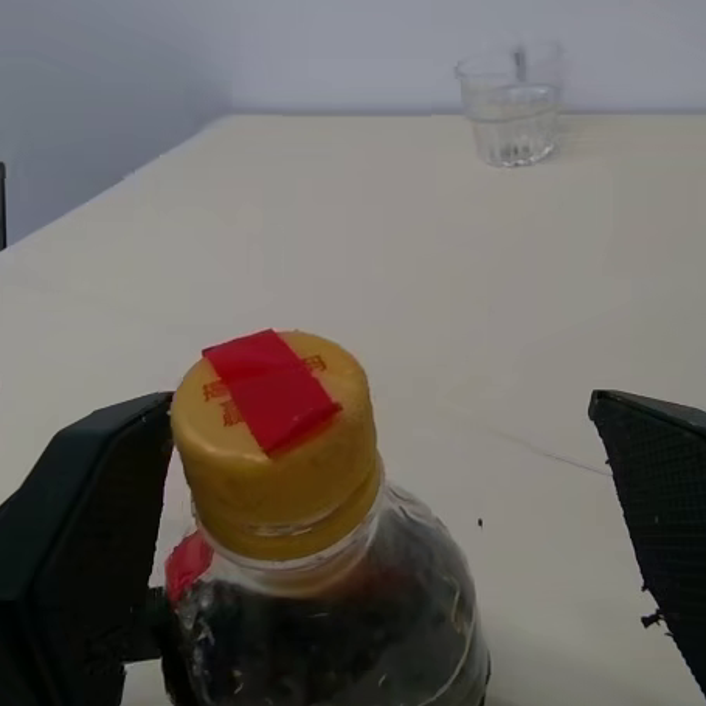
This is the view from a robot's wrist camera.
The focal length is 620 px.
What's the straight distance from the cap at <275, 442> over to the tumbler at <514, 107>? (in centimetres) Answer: Around 47.7 cm, point to point.
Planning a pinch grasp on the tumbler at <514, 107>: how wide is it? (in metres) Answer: Close to 0.079 m.
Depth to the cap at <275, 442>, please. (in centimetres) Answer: Maybe 7.5 cm.
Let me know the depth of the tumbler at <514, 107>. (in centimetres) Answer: 47.9 cm or so.
